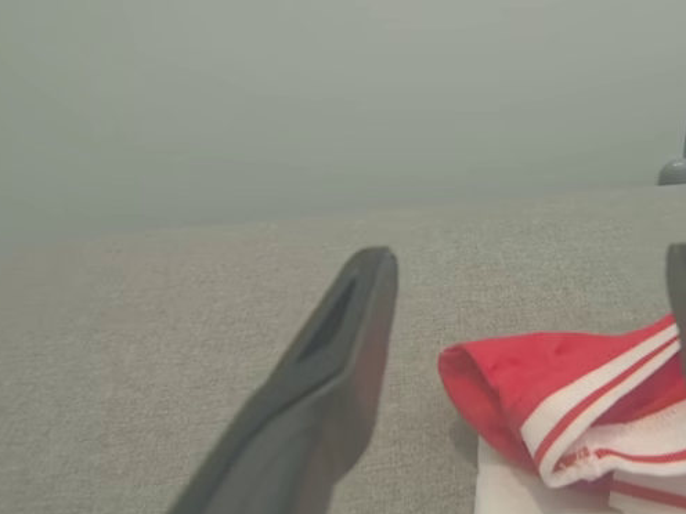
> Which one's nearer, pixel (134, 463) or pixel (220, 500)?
Pixel (220, 500)
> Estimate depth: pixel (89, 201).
746 millimeters
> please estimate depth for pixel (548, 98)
661 millimeters
